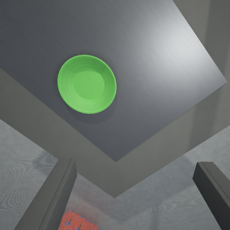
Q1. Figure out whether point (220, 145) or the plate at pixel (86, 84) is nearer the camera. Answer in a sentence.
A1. When the plate at pixel (86, 84) and point (220, 145) are compared by distance to the camera, the closer is the plate at pixel (86, 84).

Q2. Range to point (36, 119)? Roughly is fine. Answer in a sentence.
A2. Seen from the camera, point (36, 119) lies at a depth of 430mm.

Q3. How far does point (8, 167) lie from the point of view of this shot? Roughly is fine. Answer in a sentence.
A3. The range from the camera to point (8, 167) is 1655mm.

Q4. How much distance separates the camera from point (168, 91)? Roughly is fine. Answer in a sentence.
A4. Point (168, 91) appears at a camera distance of 375mm.

